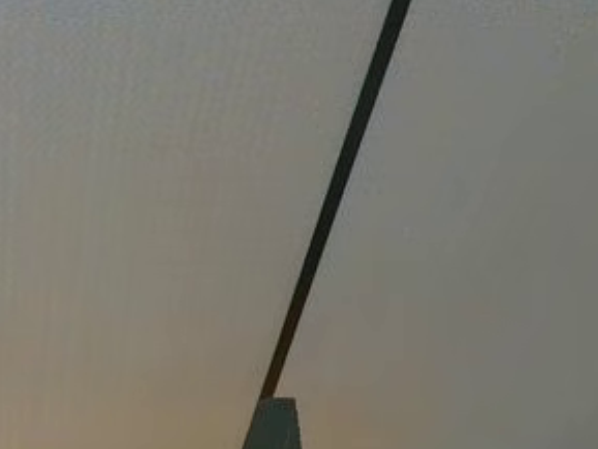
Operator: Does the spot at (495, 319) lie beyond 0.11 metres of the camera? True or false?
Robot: True.
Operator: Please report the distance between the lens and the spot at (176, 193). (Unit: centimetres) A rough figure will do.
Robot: I'd estimate 19 centimetres.
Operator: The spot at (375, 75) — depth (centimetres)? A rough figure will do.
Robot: The spot at (375, 75) sits about 17 centimetres away.
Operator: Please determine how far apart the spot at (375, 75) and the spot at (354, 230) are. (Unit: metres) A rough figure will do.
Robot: The distance is about 0.04 metres.
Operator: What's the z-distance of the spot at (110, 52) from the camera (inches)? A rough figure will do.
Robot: 6 inches from the camera.
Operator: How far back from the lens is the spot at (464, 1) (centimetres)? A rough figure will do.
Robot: Somewhere near 16 centimetres.
